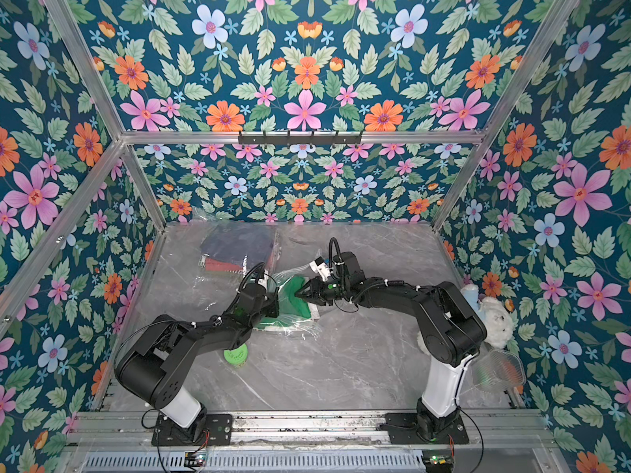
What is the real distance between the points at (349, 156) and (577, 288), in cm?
71.7
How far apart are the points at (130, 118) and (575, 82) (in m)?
1.19
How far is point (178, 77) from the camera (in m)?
0.82
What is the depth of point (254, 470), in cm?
69.4
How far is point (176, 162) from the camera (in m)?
1.04
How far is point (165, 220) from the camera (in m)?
1.26
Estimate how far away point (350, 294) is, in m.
0.75
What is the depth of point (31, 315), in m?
0.65
